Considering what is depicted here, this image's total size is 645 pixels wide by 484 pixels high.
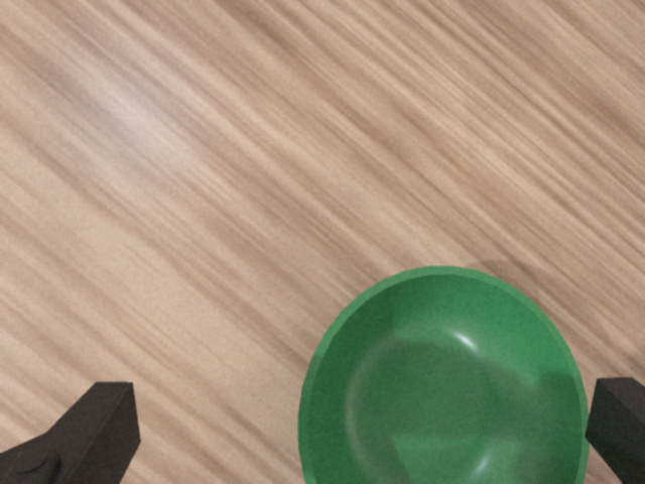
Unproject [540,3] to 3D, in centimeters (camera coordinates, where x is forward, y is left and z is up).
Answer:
(21.6, -10.5, 11.4)

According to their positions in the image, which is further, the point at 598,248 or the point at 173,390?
the point at 598,248

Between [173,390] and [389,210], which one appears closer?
[173,390]

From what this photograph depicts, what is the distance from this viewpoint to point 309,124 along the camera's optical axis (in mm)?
183

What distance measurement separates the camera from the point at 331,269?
17.4cm

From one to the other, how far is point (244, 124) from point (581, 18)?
174mm

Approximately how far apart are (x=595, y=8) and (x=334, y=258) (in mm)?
184

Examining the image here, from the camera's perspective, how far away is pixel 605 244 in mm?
199

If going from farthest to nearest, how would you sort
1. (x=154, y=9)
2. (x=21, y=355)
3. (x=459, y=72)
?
(x=459, y=72) > (x=154, y=9) > (x=21, y=355)

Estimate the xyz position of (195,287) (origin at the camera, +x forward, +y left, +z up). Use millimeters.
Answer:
(164, 46, -17)

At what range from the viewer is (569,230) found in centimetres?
19.7

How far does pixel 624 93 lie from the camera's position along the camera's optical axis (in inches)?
8.50

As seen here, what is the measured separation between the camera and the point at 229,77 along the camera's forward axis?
0.180 metres

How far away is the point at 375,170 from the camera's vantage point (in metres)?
0.185

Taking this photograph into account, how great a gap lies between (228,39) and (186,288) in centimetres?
10.2

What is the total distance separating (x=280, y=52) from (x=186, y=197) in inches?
2.84

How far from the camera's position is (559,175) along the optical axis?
201 millimetres

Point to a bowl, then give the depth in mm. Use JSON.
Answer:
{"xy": [442, 388], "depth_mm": 170}
